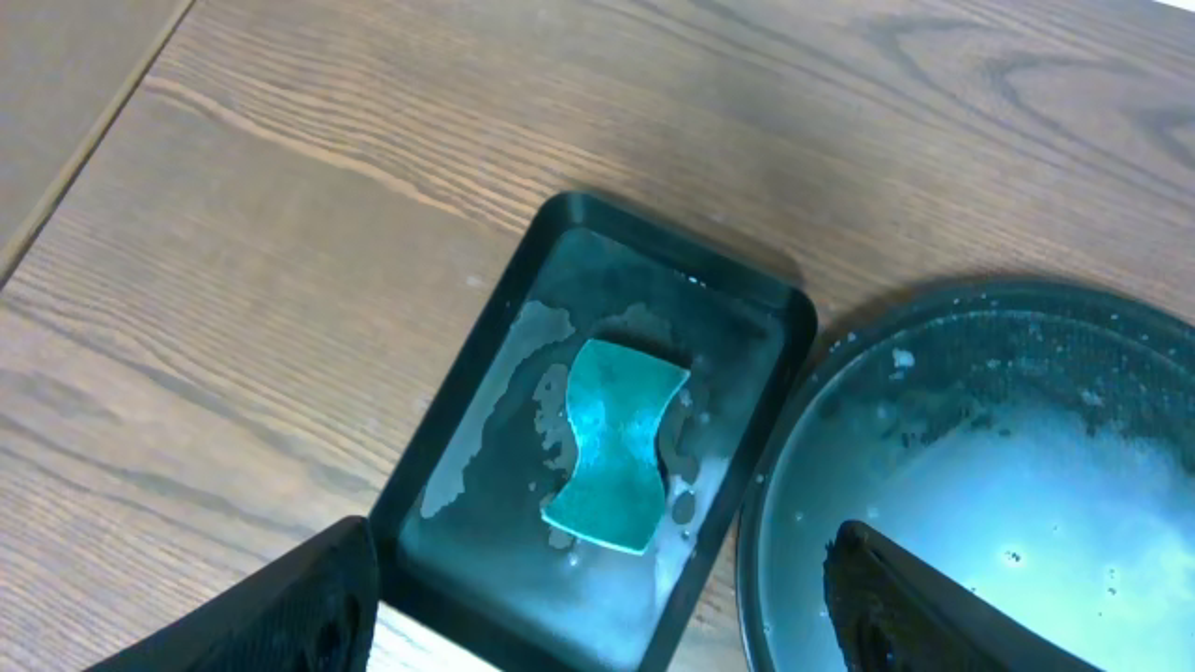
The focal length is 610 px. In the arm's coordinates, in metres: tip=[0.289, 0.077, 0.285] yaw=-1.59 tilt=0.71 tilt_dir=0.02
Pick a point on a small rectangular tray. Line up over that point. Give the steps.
Small rectangular tray: at (553, 603)
Going straight down, the gripper lands at: (615, 508)
Error right in the picture ≈ -0.038 m
Error up in the picture ≈ -0.057 m
Picture right, in the arm's axes = (cos(yaw), sin(yaw)) = (cos(-1.59), sin(-1.59)) = (-0.019, -1.000)
Picture up, in the arm's axes = (-sin(yaw), cos(yaw)) = (1.000, -0.019)
Move = error right × picture right + error up × picture up = -0.038 × (-0.019, -1.000) + (-0.057) × (1.000, -0.019) = (-0.056, 0.039) m
Target = tip + move = (0.289, 0.077) + (-0.056, 0.039) = (0.233, 0.116) m
Length of the move = √((-0.056)² + 0.039²) = 0.068 m
Lined up before the move (within 0.02 m)? 0.068 ≥ 0.02, so no
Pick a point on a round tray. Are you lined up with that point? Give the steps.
Round tray: at (984, 432)
Going straight down, the gripper lands at: (615, 508)
Error right in the picture ≈ 0.230 m
Error up in the picture ≈ 0.047 m
Picture right, in the arm's axes = (cos(yaw), sin(yaw)) = (cos(-1.59), sin(-1.59)) = (-0.019, -1.000)
Picture up, in the arm's axes = (-sin(yaw), cos(yaw)) = (1.000, -0.019)
Move = error right × picture right + error up × picture up = 0.230 × (-0.019, -1.000) + 0.047 × (1.000, -0.019) = (0.043, -0.231) m
Target = tip + move = (0.289, 0.077) + (0.043, -0.231) = (0.332, -0.154) m
Length of the move = √(0.043² + (-0.231)²) = 0.235 m
Lined up (within 0.02 m)? 0.235 ≥ 0.02, so no
